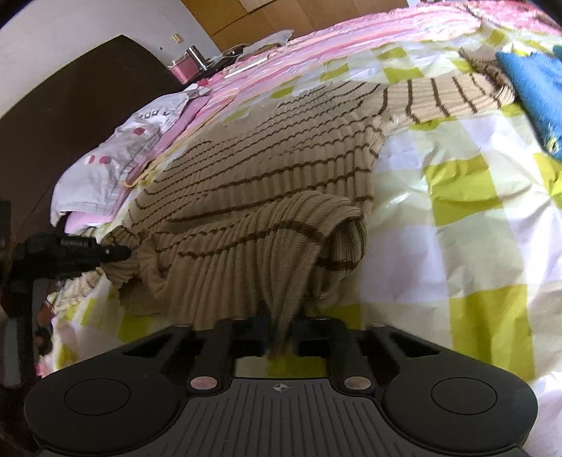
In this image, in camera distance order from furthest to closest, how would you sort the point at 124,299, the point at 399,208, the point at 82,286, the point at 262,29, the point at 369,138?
1. the point at 262,29
2. the point at 82,286
3. the point at 124,299
4. the point at 369,138
5. the point at 399,208

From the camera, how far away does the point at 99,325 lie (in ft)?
1.041

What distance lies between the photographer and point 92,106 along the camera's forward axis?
81.8 centimetres

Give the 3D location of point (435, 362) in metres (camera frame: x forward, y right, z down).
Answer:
(0.058, 0.043, 0.033)

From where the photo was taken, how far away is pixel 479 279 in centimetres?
12.9

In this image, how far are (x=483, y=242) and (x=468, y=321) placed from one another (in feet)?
0.187

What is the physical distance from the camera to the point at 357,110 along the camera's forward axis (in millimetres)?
261

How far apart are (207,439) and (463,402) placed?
0.184 feet

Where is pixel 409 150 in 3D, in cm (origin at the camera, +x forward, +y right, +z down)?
(21.3, 11.9, -8.6)

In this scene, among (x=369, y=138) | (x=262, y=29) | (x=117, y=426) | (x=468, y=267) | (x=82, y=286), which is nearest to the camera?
(x=117, y=426)

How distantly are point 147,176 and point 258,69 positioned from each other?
0.593 m

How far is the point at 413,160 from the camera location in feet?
0.669

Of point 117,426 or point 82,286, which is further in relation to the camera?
point 82,286

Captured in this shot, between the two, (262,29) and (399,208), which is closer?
(399,208)

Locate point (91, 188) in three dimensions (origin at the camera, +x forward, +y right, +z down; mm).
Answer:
(529, -479, -137)

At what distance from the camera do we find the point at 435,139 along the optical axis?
205 millimetres

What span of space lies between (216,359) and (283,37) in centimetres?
158.8

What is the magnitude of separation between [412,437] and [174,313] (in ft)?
0.572

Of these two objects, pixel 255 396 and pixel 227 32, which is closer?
pixel 255 396

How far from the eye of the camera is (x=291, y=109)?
14.13 inches

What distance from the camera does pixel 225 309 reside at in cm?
15.6

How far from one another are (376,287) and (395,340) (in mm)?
87

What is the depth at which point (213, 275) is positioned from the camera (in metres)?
0.171
